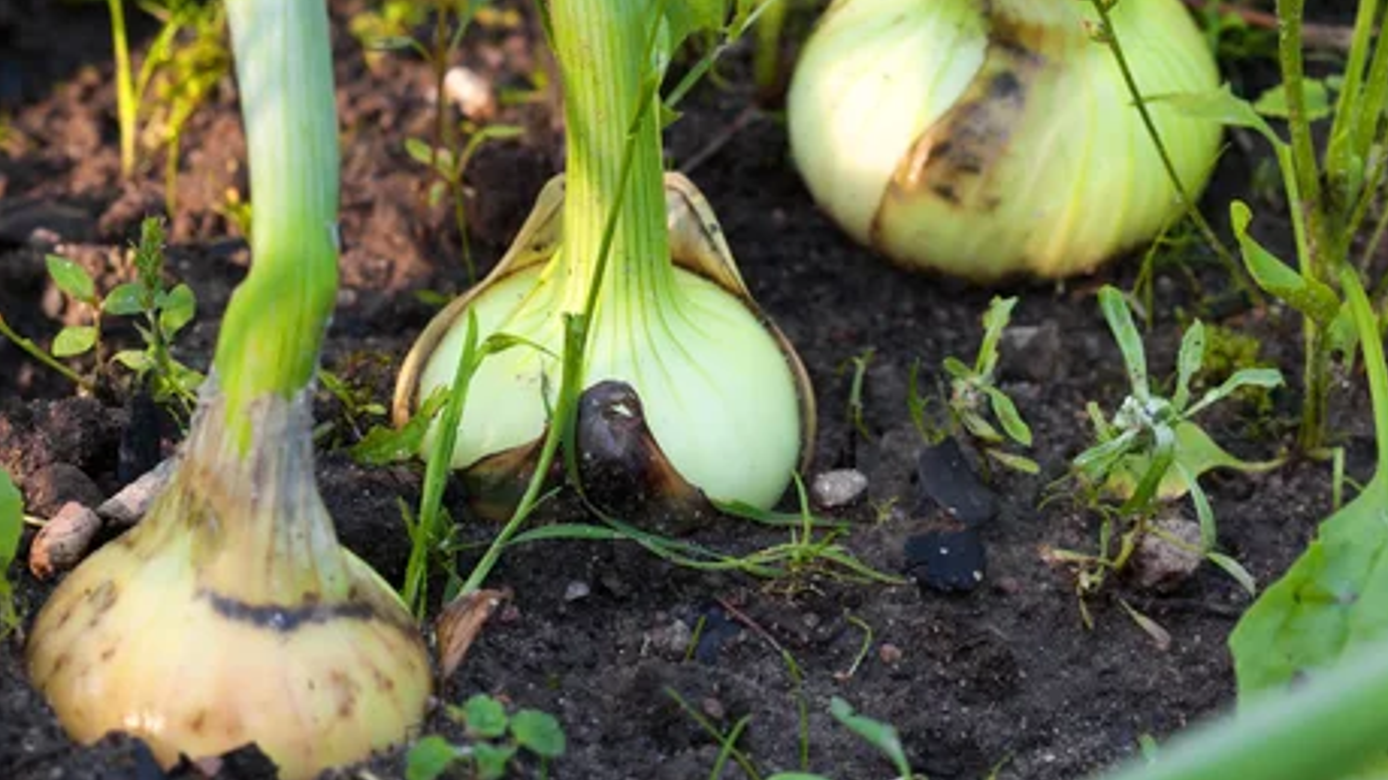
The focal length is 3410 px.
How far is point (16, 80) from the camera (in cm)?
87.8
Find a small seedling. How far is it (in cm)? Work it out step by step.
Position in the image: (1156, 448)
Opposite edges: (1096, 588), (1195, 321)
Size in pixels = sqrt((1195 - 1096)**2 + (588 - 321)**2) = 285 px
True size ~ 5.6 cm
Distance from the camera = focal length * true size / size in pixels = 3410 * 5.6 / 285 = 67.0 cm
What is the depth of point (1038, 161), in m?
0.760
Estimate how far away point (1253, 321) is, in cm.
78.0
